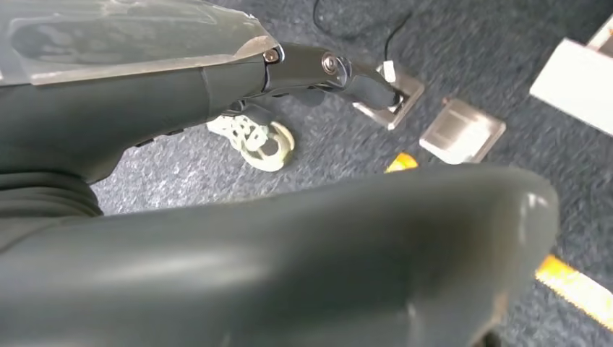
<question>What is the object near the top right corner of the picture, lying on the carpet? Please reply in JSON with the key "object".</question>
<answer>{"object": "white box-like item"}</answer>
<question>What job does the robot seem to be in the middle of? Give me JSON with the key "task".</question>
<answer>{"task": "unclear; no object is plainly being handled"}</answer>
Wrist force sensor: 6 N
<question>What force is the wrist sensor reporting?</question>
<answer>6 N</answer>
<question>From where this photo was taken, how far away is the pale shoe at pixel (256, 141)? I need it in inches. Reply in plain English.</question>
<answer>The camera sees the pale shoe at pixel (256, 141) at a depth of 28.7 in.</answer>
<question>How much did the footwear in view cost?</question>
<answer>The photo can't tell me what it cost.</answer>
